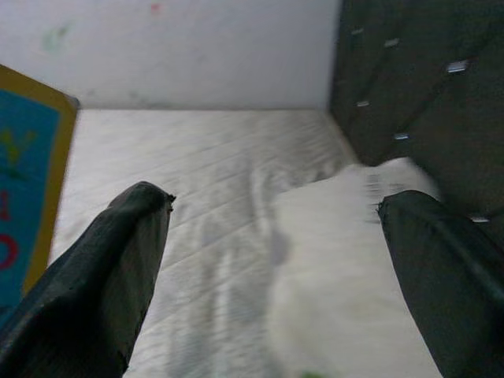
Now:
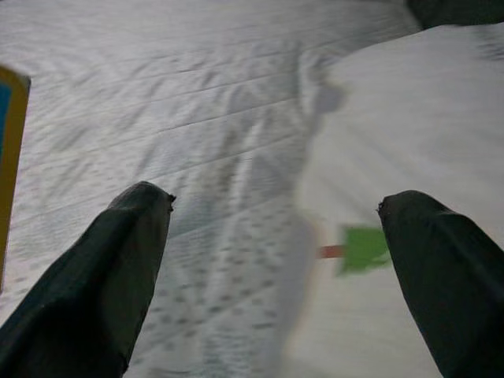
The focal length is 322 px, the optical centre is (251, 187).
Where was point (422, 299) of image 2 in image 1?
on the gripper
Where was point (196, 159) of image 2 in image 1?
[183, 300]
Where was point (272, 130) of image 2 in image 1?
[240, 258]
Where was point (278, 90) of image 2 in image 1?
[238, 215]
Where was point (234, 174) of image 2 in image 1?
[216, 309]
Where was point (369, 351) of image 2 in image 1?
out of view
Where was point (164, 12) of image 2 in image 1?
[130, 143]
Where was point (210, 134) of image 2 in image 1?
[191, 271]
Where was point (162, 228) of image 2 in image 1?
on the gripper
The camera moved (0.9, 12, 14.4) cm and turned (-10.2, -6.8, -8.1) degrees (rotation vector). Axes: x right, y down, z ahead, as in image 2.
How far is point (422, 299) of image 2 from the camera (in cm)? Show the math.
Match in image 1: it moves with the camera, so can't triangulate
Depth by eye ≈ 8.1 cm
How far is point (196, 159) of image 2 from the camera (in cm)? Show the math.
Match in image 1: (183, 300)
Lens distortion: small
Corrected for the turn = (183, 300) rotated by (10.2, 6.8, 8.1) degrees = (214, 230)
Disparity in y = 230 - 159 = 71 px
Pixels from centre = 230 - 187 = 43 px
Depth = (focal length × move down - pixels from centre × move ahead) / disparity = (322 × 12 - 43 × 14.4) / 71 = (3864 - 619.2) / 71 = 3244.8 / 71 = 45.7 cm
